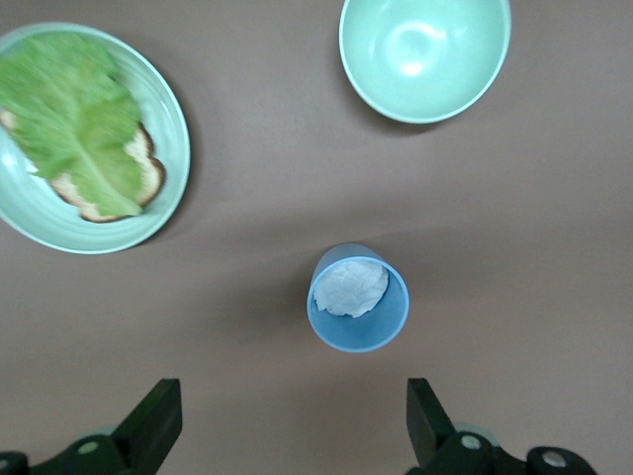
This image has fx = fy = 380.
1. Guess how far the point at (465,324) is from the lens. (in centimetres) Roughly is fine. Leave out the unit.
41
2. Does the point at (415,69) sit beyond the 20 centimetres mark from the camera? True or false?
true
3. Can you tell how far the point at (533,114) is from the camera? (in centimetres) Roughly is fine. Leave out the unit.
37
4. Estimate the distance from the camera to the point at (584,77). (in centimetres) Roughly is fine. Leave out the unit.
36
5. distance from camera to the point at (528,435)? (in centimetres) Roughly is fine. Leave out the unit.
44
